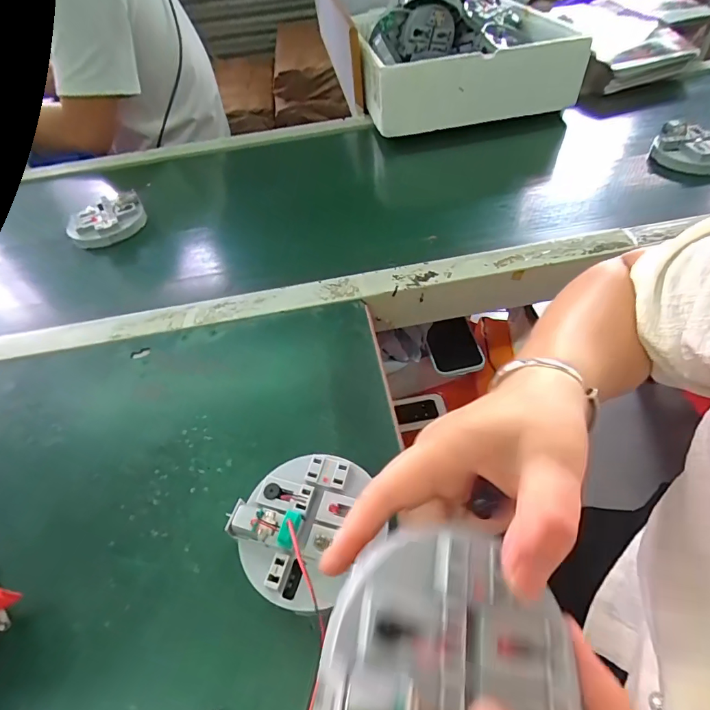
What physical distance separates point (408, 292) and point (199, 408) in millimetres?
246

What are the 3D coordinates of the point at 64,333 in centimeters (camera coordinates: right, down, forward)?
(-32.5, -2.4, 46.6)

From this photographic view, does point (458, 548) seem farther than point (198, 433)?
No

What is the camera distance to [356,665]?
5.57 inches

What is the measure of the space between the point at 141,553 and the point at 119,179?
2.565 ft

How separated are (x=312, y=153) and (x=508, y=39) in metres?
0.410

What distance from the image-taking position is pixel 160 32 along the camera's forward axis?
2.420 feet

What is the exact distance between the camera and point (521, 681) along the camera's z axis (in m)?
0.157

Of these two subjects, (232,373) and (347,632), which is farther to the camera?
(232,373)

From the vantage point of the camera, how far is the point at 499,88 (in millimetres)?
724

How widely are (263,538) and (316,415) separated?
0.116 metres

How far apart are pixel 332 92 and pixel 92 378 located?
198.0cm

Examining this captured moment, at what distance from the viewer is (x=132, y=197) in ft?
1.977

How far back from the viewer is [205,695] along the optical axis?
0.816 ft

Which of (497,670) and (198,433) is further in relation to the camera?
(198,433)

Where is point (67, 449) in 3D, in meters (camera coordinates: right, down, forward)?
(-0.253, 0.084, 0.367)

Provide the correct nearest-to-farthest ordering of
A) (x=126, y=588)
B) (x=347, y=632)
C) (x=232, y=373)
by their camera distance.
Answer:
(x=347, y=632)
(x=126, y=588)
(x=232, y=373)

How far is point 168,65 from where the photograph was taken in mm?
771

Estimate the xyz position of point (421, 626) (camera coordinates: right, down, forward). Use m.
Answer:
(0.025, 0.100, 0.155)

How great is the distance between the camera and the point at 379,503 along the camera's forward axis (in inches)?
7.60

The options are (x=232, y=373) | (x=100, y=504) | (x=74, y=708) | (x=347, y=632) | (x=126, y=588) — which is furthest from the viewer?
(x=232, y=373)

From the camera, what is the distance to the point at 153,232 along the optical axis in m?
0.952

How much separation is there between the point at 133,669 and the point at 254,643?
7.7 cm
